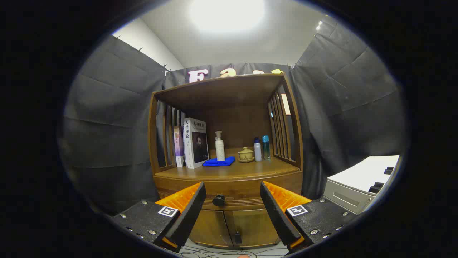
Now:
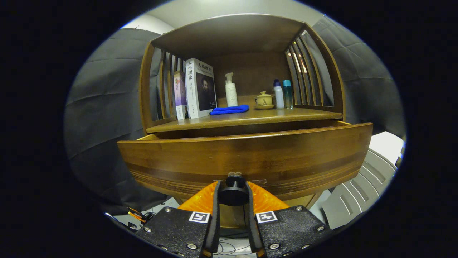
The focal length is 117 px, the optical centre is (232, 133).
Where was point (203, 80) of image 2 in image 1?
[198, 137]
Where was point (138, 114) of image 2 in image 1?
[139, 150]
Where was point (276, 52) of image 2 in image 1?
[259, 104]
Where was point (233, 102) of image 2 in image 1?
[221, 156]
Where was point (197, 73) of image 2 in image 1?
[193, 132]
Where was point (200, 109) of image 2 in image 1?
[195, 162]
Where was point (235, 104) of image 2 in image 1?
[223, 158]
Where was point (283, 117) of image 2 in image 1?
[250, 177]
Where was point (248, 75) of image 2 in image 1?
[234, 130]
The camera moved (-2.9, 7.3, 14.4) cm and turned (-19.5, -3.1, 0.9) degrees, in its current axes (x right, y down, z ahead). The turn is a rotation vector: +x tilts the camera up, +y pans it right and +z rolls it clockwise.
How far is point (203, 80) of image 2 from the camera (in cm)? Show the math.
Match in image 1: (198, 137)
Lens distortion: too large to triangulate
Depth by eye ≈ 41.8 cm
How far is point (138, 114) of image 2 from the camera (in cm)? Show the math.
Match in image 1: (139, 150)
Lens distortion: too large to triangulate
Depth by eye ≈ 69.1 cm
